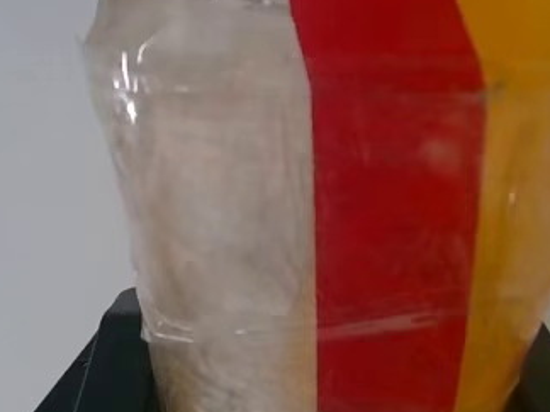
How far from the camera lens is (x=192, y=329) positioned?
0.063 m

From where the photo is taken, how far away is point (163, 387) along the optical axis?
0.219 ft

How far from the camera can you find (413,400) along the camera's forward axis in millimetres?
61

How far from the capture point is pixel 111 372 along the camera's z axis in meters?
0.067

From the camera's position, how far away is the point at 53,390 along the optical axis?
6.5 cm

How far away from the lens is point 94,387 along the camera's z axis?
0.213 ft

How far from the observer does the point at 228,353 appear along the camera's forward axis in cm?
6.2
